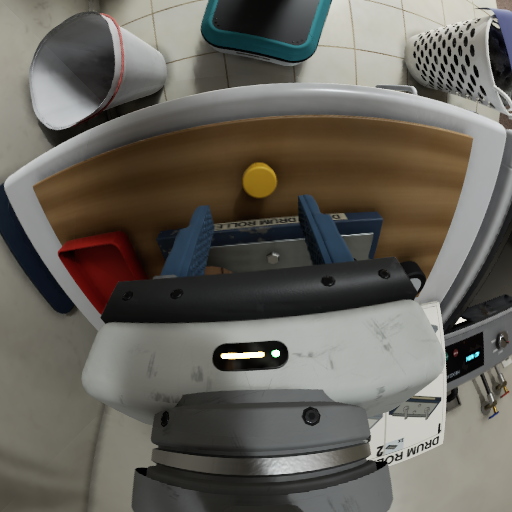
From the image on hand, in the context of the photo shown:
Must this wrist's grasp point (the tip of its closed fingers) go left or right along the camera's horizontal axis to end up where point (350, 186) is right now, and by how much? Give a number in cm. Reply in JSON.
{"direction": "right", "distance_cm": 9.1}

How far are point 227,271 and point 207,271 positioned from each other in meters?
0.019

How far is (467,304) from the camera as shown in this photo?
364mm

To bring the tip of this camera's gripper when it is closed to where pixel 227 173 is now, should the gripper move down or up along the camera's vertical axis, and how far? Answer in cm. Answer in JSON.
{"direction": "up", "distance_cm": 4.1}

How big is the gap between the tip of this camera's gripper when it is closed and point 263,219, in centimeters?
6.0

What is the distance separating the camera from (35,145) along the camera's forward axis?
17.71 inches

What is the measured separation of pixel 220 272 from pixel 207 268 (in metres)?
0.013

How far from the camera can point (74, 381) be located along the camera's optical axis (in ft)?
1.840

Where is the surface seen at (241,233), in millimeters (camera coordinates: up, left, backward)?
(21, 14, -214)

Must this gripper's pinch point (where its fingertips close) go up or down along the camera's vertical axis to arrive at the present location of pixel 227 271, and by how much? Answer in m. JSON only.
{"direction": "down", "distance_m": 0.046}

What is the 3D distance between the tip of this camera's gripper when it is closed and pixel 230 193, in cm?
5.6

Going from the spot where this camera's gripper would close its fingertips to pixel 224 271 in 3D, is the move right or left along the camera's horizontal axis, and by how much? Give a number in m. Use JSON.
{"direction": "left", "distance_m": 0.029}

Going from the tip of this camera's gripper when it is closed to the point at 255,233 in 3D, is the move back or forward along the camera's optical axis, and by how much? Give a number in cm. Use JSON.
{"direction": "forward", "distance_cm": 5.3}

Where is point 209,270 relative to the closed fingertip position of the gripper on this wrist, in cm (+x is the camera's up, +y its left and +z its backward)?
(-4.5, 4.2, -5.0)

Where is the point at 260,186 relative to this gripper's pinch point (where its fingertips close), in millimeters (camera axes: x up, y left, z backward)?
(25, -5, -19)

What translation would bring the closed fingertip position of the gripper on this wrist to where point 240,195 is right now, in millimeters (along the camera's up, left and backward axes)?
(24, 13, -46)

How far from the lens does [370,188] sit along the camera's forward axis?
7.87 inches

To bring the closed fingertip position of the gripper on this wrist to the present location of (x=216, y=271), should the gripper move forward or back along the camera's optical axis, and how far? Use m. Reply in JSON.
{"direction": "forward", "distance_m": 0.050}

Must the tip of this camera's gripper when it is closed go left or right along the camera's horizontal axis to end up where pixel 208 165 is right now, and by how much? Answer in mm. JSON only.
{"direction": "left", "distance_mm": 40}
